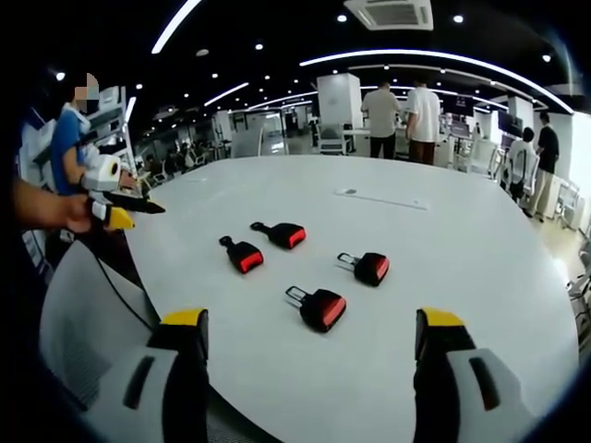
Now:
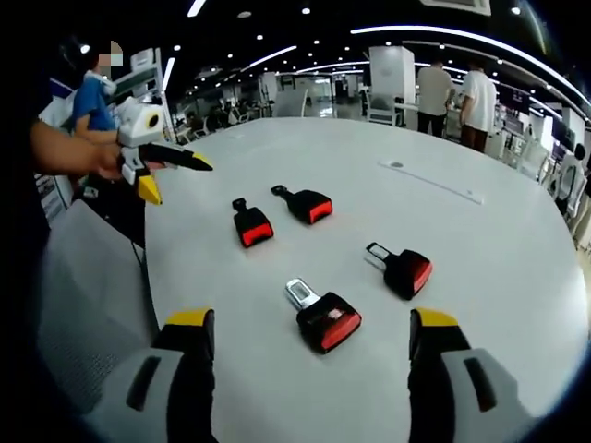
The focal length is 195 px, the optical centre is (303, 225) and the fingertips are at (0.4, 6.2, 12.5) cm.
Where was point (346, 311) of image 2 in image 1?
[334, 297]
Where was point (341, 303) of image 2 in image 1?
[330, 294]
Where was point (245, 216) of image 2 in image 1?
[235, 249]
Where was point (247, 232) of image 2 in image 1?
[242, 260]
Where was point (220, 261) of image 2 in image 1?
[222, 286]
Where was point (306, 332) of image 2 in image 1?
[309, 319]
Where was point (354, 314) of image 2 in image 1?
[341, 299]
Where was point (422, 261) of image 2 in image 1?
[380, 258]
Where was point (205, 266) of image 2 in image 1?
[210, 292]
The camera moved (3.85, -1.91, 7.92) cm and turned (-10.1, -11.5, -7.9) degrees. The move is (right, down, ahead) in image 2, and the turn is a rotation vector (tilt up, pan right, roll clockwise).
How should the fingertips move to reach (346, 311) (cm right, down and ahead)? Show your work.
In image 1: (334, 297)
Lens distortion: small
With the camera's turn undone = (334, 297) rotated by (10.1, 11.5, 7.9) degrees = (365, 269)
Disparity in y = 269 - 311 = -42 px
Pixels from centre = 269 - 225 = 44 px
Depth = (focal length * move down - pixels from centre * move ahead) / disparity = (195 * (-1.91) - 44 * 7.92) / (-42) = (-372.45 - 348.48) / (-42) = -720.93 / (-42) = 17.2 cm
Right of the camera ~ 4.2 cm
Down from the camera ~ 8.2 cm
Offset = (right, down, depth) - fingertips = (4.2, 8.2, 17.2) - (0.4, 6.2, 12.5) = (3.8, 2.0, 4.7) cm
Would the fingertips close on that exact spot? no
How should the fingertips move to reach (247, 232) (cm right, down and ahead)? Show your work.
In image 1: (242, 260)
Lens distortion: too large to triangulate
Estimated depth ~ 26.5 cm
Right of the camera = (x - centre x) * depth / focal length = (247 - 303) * 26.5 / 195 = -7.6 cm
Down from the camera = (y - centre y) * depth / focal length = (232 - 225) * 26.5 / 195 = 1.0 cm
Offset = (right, down, depth) - fingertips = (-7.6, 1.0, 26.5) - (0.4, 6.2, 12.5) = (-8.0, -5.2, 14.0) cm
Would the fingertips close on that exact spot? no
